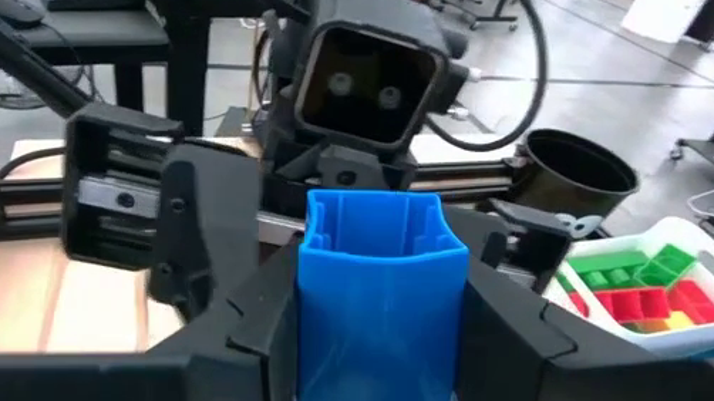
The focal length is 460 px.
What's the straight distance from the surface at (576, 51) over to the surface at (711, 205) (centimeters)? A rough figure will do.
It's about 250 centimeters.

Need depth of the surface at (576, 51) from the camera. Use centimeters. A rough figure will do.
The camera is 473 centimeters from the surface at (576, 51).

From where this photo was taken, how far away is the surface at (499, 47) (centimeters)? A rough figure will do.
About 442 centimeters.

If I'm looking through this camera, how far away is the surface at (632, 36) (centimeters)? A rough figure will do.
Close to 552 centimeters.

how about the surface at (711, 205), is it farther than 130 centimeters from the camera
Yes

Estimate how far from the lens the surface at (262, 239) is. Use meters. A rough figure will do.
Depth: 0.17 meters.

